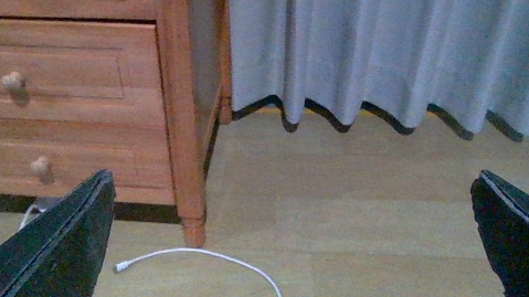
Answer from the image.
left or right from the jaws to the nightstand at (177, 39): left
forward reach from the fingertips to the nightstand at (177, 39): 389 millimeters
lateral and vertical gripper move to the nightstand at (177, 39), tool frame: left 97 millimeters, down 134 millimeters
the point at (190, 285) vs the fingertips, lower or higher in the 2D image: lower
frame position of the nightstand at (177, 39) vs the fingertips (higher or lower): higher
